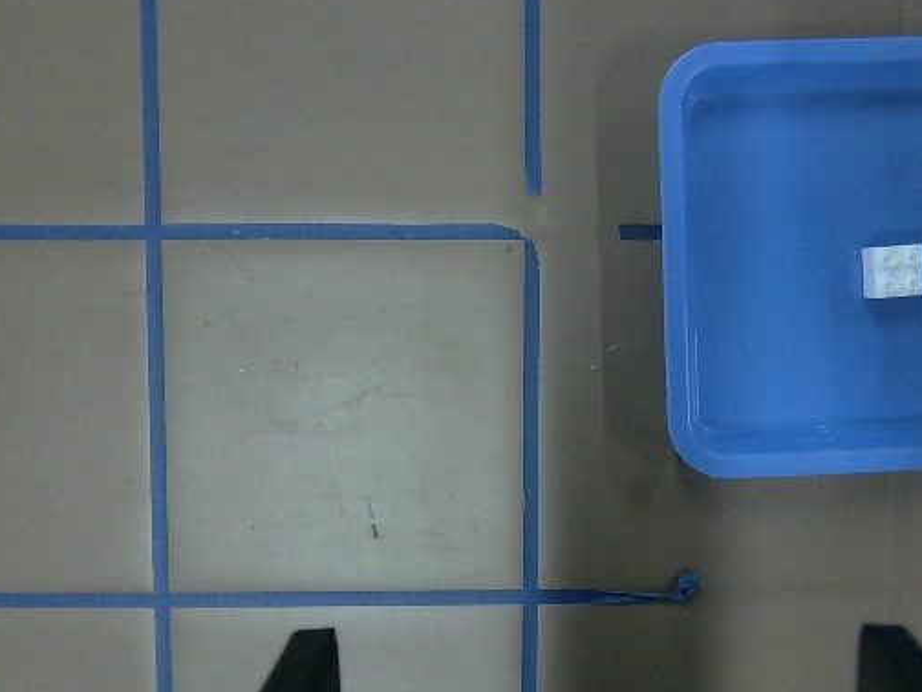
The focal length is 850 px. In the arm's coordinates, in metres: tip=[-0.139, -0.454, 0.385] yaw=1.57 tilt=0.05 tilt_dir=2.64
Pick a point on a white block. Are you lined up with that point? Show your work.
White block: pixel (891, 268)
Spot straight below the gripper: (542, 383)
Gap right in the image ≈ 0.219 m
Gap up in the image ≈ 0.071 m
Image right, in the arm's axes = (cos(yaw), sin(yaw)) = (cos(1.57), sin(1.57)) = (0.001, 1.000)
Image up, in the arm's axes = (-sin(yaw), cos(yaw)) = (-1.000, 0.001)
Move = gap right × image right + gap up × image up = 0.219 × (0.001, 1.000) + 0.071 × (-1.000, 0.001) = (-0.071, 0.219) m
Target = tip + move = (-0.139, -0.454) + (-0.071, 0.219) = (-0.210, -0.235) m
Distance to move = √((-0.071)² + 0.219²) = 0.230 m
Lined up (within 0.02 m)? 0.230 ≥ 0.02, so no
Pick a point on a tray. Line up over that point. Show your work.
Tray: pixel (811, 152)
Spot straight below the gripper: (542, 383)
Gap right in the image ≈ 0.174 m
Gap up in the image ≈ 0.146 m
Image right, in the arm's axes = (cos(yaw), sin(yaw)) = (cos(1.57), sin(1.57)) = (0.001, 1.000)
Image up, in the arm's axes = (-sin(yaw), cos(yaw)) = (-1.000, 0.001)
Move = gap right × image right + gap up × image up = 0.174 × (0.001, 1.000) + 0.146 × (-1.000, 0.001) = (-0.146, 0.174) m
Target = tip + move = (-0.139, -0.454) + (-0.146, 0.174) = (-0.285, -0.280) m
Distance to move = √((-0.146)² + 0.174²) = 0.227 m
Lined up already (within 0.02 m)? 0.227 ≥ 0.02, so no
